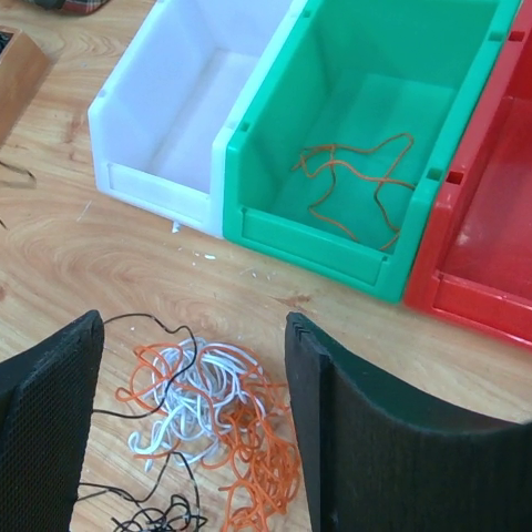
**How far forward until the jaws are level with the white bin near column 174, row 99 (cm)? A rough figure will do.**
28 cm.

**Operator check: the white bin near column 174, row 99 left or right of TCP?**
Left.

